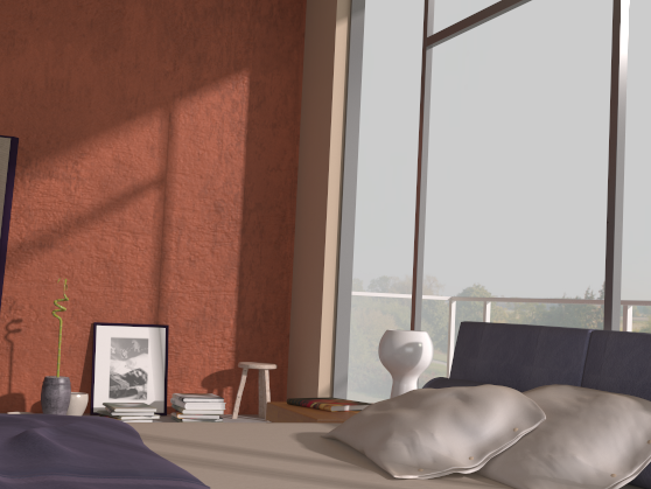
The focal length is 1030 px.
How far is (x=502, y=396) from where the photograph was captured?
281 cm

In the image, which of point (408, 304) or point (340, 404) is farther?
point (408, 304)

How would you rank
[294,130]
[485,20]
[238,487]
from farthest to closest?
1. [294,130]
2. [485,20]
3. [238,487]

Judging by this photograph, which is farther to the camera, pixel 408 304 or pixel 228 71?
pixel 408 304

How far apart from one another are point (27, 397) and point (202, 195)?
162 centimetres

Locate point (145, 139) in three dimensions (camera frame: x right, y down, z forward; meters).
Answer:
(-1.13, -0.66, 6.47)

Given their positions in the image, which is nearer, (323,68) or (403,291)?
(323,68)

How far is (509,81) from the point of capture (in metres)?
23.1

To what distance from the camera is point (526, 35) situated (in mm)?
23010

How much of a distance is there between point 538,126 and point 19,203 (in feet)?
59.0

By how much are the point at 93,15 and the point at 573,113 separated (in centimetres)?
1762

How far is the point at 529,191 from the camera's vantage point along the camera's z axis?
22.8 m

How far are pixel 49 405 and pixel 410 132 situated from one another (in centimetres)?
1856

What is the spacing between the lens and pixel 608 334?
308cm

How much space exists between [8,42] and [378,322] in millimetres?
17959

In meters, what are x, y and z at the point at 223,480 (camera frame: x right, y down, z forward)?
(-0.24, 0.56, 2.45)

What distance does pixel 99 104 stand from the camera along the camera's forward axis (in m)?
6.38

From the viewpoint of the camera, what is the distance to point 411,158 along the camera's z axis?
2366 centimetres

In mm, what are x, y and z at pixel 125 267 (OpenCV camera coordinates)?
(-1234, 143, 6401)

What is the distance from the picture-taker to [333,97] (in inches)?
248

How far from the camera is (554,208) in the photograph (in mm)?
22545

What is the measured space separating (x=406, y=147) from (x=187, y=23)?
17.4 m

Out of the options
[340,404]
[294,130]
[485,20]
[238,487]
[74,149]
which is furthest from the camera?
[294,130]
